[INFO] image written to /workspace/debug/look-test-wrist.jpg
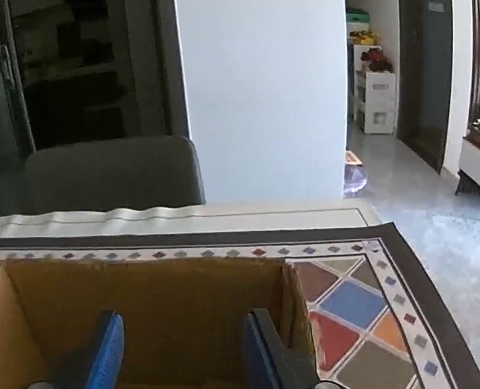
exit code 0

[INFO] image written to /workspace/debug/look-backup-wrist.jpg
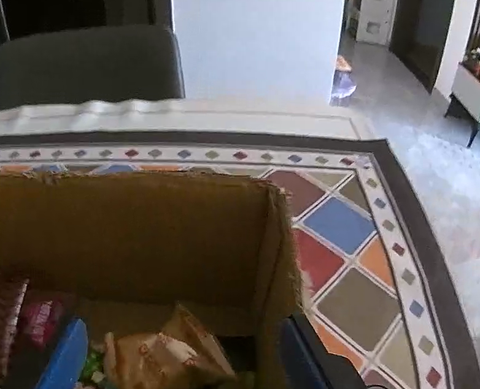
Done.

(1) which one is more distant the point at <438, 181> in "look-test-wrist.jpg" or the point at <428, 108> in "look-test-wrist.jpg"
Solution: The point at <428, 108> in "look-test-wrist.jpg"
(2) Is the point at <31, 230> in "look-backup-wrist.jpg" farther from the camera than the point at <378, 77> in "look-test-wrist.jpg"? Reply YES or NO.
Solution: NO
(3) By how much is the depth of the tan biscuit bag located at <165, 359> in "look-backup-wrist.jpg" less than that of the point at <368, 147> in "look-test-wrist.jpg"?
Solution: 2.88m
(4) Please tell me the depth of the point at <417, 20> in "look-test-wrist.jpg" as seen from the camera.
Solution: 2.84m
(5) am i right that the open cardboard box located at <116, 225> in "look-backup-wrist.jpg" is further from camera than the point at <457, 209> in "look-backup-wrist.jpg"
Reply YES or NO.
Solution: NO
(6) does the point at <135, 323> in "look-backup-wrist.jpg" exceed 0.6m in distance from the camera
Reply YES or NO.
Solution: NO
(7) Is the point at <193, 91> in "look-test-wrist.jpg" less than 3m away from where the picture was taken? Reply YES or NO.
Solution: YES
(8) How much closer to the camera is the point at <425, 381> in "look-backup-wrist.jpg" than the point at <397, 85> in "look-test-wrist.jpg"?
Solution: 2.90m
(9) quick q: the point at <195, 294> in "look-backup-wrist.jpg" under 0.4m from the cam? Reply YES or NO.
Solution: YES
